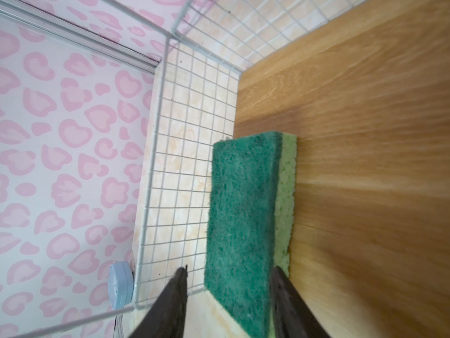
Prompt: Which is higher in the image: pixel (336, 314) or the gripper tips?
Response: the gripper tips

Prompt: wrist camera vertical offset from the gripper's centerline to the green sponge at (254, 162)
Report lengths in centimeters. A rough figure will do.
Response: 4 up

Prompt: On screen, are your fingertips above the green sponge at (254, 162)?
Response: no

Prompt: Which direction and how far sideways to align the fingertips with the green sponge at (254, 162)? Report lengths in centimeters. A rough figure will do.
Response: 2 right

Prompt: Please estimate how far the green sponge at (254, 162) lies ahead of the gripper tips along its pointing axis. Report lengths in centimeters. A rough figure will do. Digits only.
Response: 5

